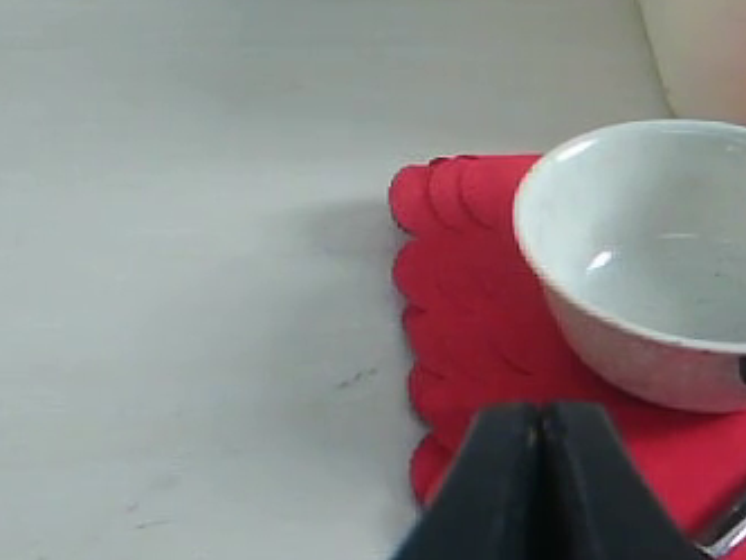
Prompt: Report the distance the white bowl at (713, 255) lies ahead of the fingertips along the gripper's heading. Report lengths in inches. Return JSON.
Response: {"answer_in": 10.6}

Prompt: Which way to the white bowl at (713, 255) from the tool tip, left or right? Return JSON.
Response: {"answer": "right"}

